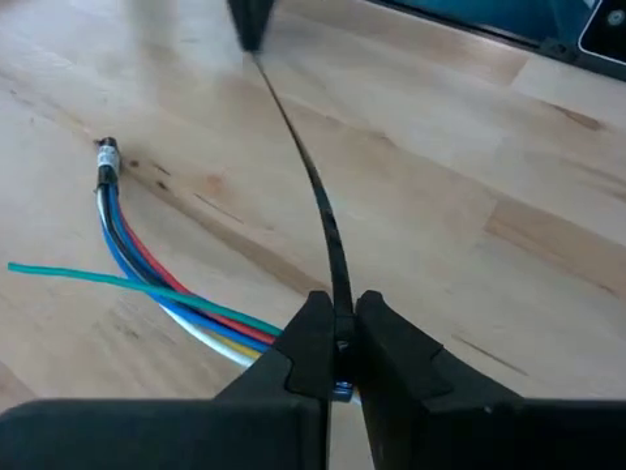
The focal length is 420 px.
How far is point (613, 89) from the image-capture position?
25.4 cm

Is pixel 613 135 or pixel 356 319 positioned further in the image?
pixel 613 135

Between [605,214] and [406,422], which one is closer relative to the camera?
[406,422]

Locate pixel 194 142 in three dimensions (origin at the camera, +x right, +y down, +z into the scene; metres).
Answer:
(-0.059, -0.046, 0.211)

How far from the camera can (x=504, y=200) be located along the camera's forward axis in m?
0.192

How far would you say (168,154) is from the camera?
204mm

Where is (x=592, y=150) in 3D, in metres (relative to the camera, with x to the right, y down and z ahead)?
(0.143, -0.043, 0.217)

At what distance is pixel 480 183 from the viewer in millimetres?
199

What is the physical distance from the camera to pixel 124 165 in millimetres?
199

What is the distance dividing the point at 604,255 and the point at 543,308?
4.3 cm

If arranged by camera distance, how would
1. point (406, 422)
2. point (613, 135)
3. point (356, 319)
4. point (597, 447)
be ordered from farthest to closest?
point (613, 135)
point (356, 319)
point (406, 422)
point (597, 447)

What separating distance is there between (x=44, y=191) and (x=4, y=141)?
1.86 inches

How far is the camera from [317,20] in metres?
0.298

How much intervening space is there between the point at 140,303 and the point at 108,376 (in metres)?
0.028

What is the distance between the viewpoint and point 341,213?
184 mm

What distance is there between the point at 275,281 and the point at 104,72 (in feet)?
0.591

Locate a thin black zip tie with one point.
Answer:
[327, 218]

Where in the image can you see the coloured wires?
(149,282)

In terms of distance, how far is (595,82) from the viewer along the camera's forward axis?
0.257 meters
